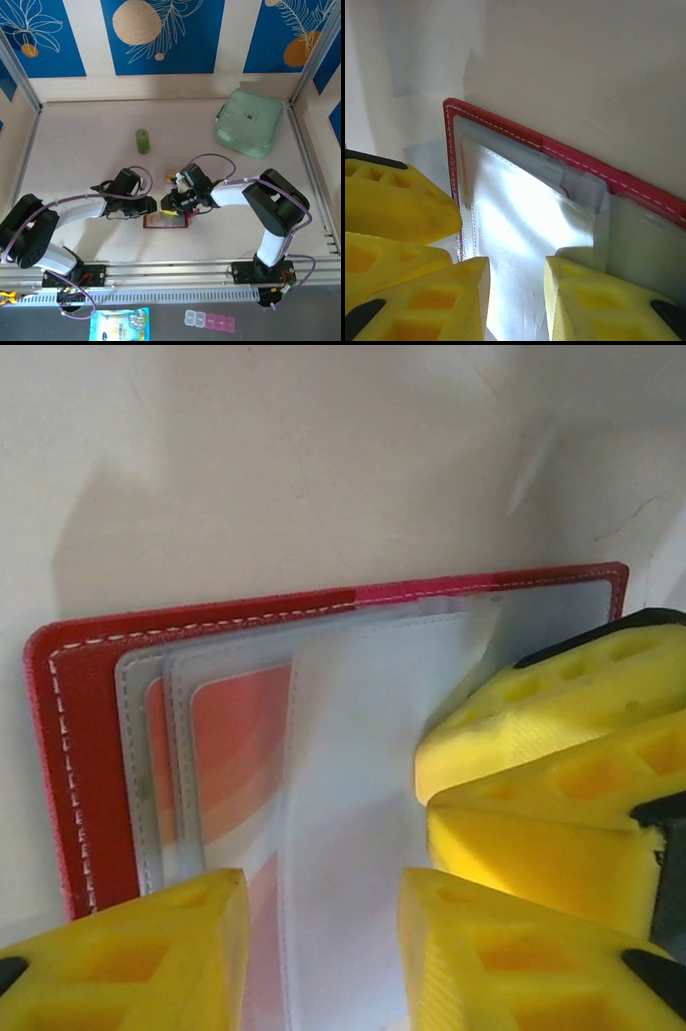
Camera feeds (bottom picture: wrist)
Depth-wise, along the approach, the orange-red credit card located at (235, 753) lies in front of the fingers by 1.6 cm.
In the left-right direction, the orange-red credit card located at (235, 753) is displaced from the claw by 1.6 cm left.
In the wrist view, the vertical jog that puts the tool tip in line with the orange-red credit card located at (235, 753) is 1.8 cm up.
